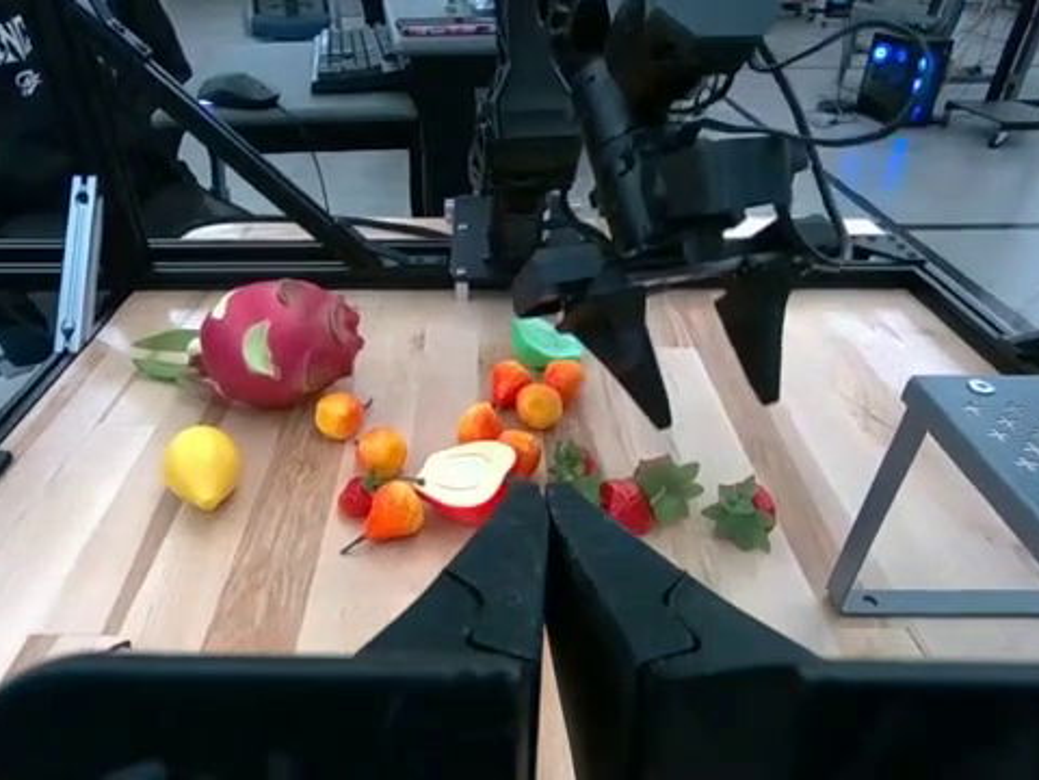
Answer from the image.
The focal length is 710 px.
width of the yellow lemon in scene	0.043 m.
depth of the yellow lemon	0.403 m.
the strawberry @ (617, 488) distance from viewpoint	0.397 m.
